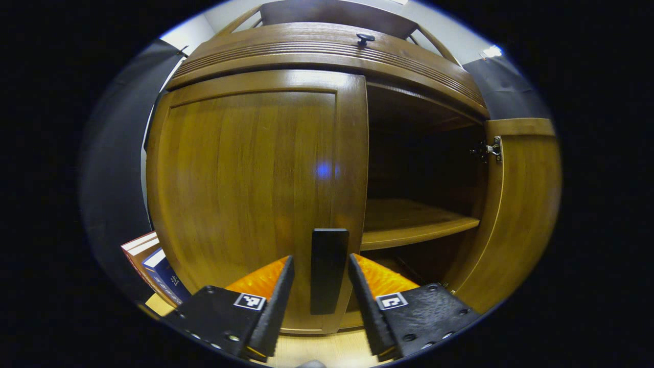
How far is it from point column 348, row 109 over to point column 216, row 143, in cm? approx 13.2 centimetres
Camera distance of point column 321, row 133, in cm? That's 13.8 centimetres.
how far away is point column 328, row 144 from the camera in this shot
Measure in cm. 14.0 centimetres or so.
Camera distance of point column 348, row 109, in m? About 0.138 metres.
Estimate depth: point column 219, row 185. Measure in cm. Somewhere near 13.3 centimetres.
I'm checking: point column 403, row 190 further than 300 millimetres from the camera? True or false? True
